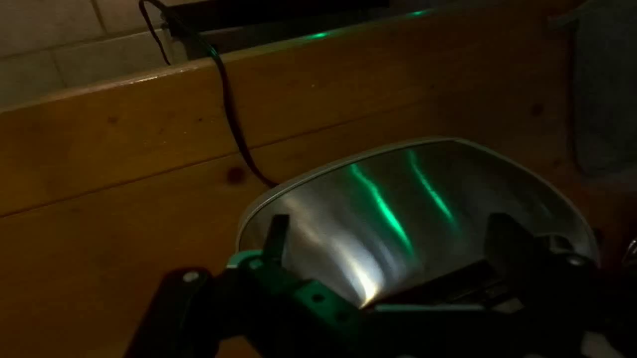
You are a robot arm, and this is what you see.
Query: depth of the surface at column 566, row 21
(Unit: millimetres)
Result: The surface at column 566, row 21 sits about 383 millimetres away.
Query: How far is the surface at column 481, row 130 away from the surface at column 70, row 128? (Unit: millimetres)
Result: Around 396 millimetres, point to point.
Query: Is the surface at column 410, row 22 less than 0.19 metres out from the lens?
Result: No.
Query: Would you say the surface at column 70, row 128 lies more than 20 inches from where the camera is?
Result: No.
